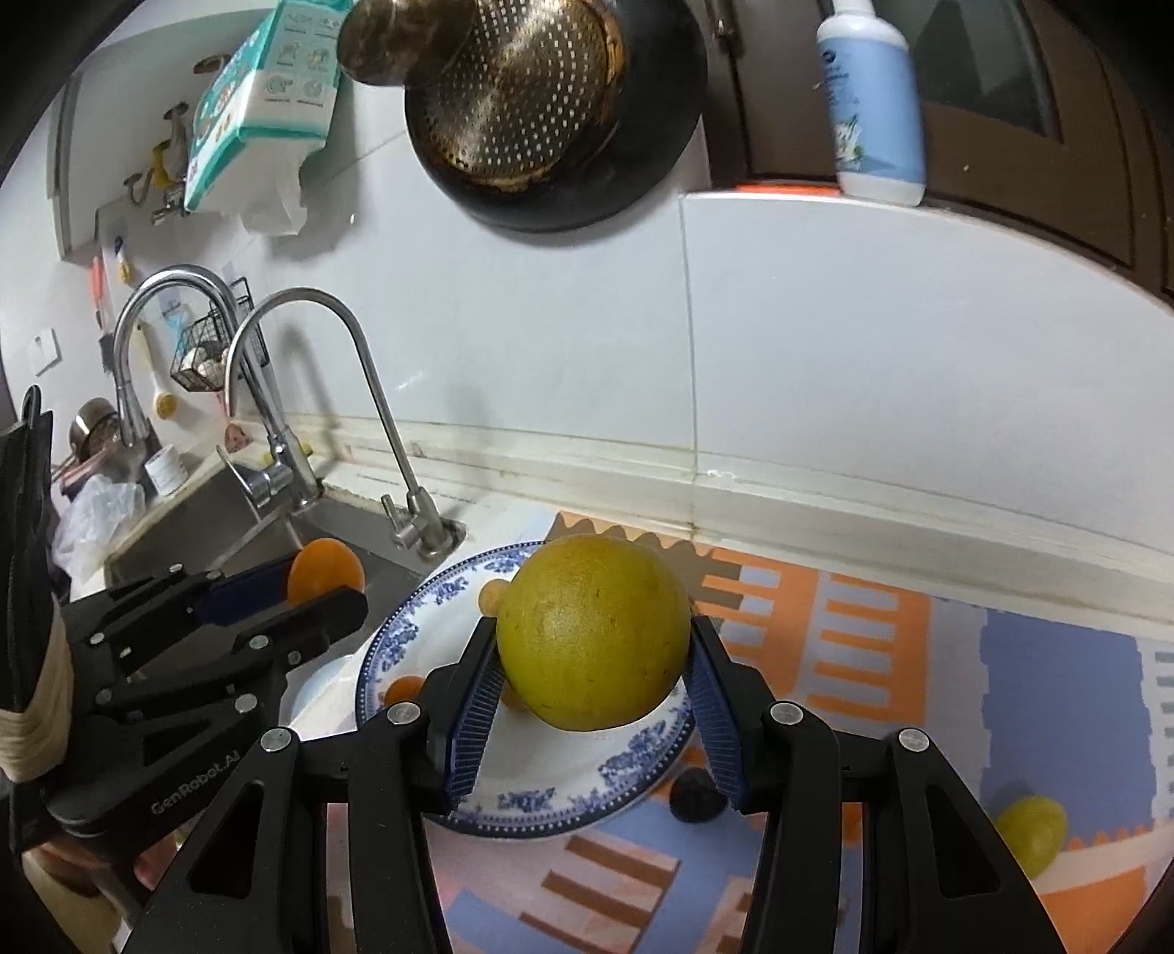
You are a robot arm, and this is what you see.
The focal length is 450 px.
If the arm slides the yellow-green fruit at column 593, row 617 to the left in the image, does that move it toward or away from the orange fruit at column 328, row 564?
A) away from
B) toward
B

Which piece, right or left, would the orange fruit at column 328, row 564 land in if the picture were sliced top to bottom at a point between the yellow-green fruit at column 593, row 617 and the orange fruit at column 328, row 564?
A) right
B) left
B

